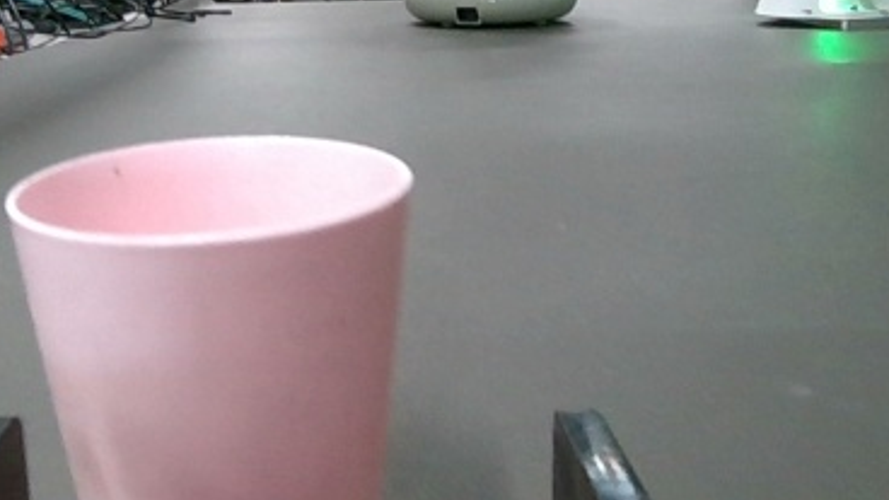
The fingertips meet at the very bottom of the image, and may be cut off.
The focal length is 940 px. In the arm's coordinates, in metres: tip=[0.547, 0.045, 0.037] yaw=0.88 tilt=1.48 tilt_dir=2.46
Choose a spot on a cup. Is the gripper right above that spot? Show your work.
Cup: pixel (211, 373)
Going straight down, the gripper lands at: (297, 479)
Gap right in the image ≈ -0.013 m
Gap up in the image ≈ -0.008 m (measured in the arm's xy plane; from this camera angle, the point appears above the landing spot)
Image right, in the arm's axes = (cos(yaw), sin(yaw)) = (cos(0.88), sin(0.88)) = (0.637, 0.771)
Image up, in the arm's axes = (-sin(yaw), cos(yaw)) = (-0.771, 0.637)
Move = gap right * image right + gap up * image up = -0.013 * (0.637, 0.771) + (-0.008) * (-0.771, 0.637) = (-0.002, -0.015) m
Target = tip + move = (0.547, 0.045) + (-0.002, -0.015) = (0.545, 0.030) m
Length of the move = sqrt((-0.002)^2 + (-0.015)^2) = 0.015 m
Lined up (within 0.02 m)? 0.015 < 0.02, so yes
